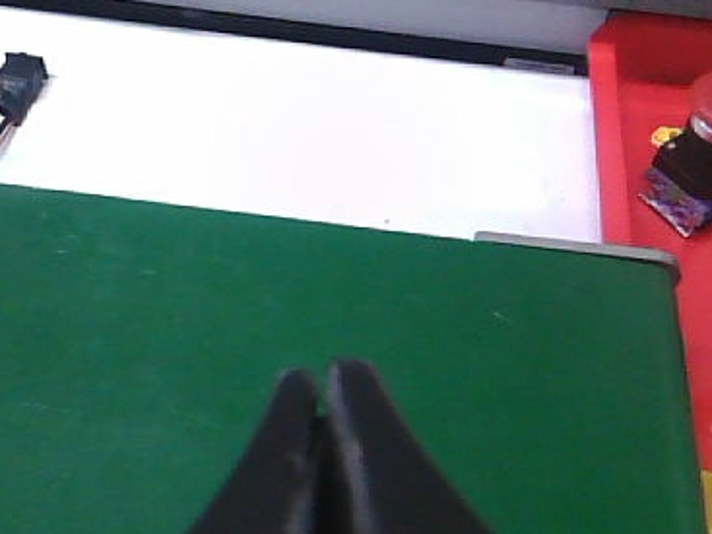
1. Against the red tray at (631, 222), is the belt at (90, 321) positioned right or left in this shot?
left
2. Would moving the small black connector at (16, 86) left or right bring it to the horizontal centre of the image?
right
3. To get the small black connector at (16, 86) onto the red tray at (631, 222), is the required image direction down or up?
down
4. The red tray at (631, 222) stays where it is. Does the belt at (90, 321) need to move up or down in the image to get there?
up
